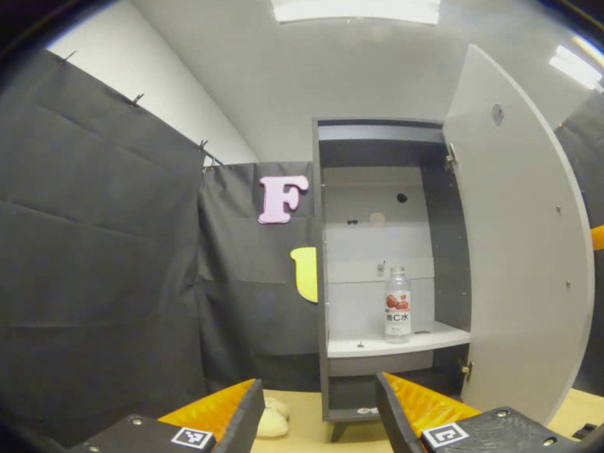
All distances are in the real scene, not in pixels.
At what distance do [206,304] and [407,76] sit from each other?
2.89 metres

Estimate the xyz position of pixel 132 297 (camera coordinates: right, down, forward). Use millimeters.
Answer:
(-732, 318, 854)

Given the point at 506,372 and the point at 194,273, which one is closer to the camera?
the point at 506,372

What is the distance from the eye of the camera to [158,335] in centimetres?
90.9

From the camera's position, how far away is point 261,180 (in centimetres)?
158.5

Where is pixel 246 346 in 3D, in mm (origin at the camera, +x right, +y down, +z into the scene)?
(-296, 696, 1136)

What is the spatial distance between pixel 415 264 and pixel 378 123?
0.53 meters

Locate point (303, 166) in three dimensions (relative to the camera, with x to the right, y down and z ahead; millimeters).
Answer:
(8, -460, 1651)

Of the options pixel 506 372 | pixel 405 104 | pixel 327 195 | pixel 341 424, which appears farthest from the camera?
pixel 405 104

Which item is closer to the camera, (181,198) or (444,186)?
(444,186)

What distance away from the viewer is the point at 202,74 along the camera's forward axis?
2.25 metres

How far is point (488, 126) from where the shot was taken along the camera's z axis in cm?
37.8

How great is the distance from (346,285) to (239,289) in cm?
66.5

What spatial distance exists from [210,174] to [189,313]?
99.8cm

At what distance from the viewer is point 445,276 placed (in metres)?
0.66

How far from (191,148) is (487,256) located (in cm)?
169.0

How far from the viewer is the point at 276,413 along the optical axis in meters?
0.53

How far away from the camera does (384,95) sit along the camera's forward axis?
94.23 inches

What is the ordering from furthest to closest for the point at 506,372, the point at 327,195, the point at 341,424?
1. the point at 327,195
2. the point at 341,424
3. the point at 506,372

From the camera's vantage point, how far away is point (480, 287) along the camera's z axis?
1.473ft

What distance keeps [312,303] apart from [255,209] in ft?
2.31

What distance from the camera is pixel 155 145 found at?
115.0cm

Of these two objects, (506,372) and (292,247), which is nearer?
(506,372)
